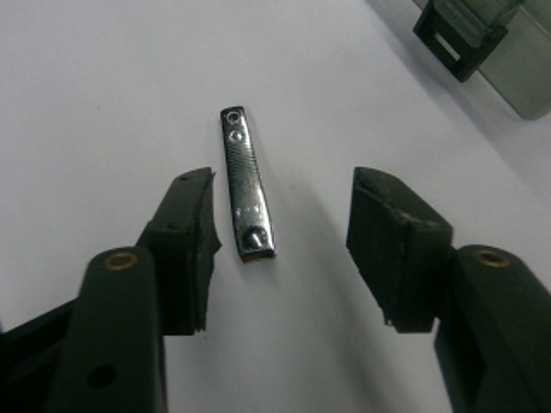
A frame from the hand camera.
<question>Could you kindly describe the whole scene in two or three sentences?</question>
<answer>A silver nail clipper rests on a plain, pale surface, with the dark fingers of a gripper reaching in from the lower left and lower right. In the upper right corner, part of a translucent greyish container with a black clasp-like piece can be seen. The lighting is soft and casts faint shadows.</answer>
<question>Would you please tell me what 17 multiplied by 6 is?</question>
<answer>17 multiplied by 6 is 102.</answer>
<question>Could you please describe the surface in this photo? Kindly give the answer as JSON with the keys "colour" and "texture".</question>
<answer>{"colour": "white or pale grey", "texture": "smooth and plain"}</answer>
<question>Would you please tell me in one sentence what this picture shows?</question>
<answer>The picture shows a shiny metal nail clipper lying on a pale surface, with two dark gripper fingers in front of the camera.</answer>
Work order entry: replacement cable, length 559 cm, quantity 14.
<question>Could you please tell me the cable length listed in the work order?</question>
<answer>559 cm</answer>
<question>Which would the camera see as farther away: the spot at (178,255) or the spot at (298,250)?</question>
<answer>the spot at (298,250)</answer>
